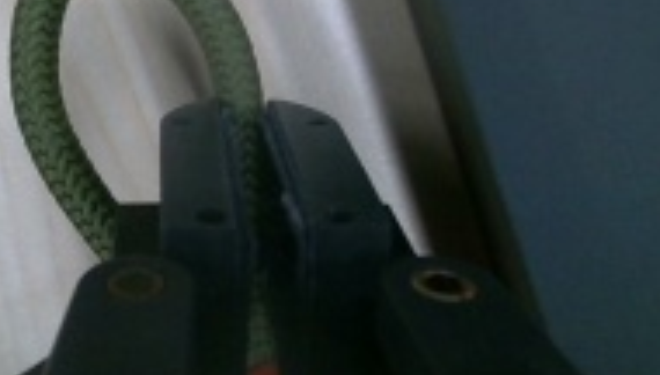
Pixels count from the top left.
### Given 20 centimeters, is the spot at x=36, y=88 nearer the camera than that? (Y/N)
Y

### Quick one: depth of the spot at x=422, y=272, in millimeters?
78 millimeters

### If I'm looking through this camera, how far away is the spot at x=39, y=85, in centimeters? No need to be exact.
9 centimeters

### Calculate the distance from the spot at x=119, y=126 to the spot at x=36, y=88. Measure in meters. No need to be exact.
0.04 meters

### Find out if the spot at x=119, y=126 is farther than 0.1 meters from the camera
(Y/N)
Y

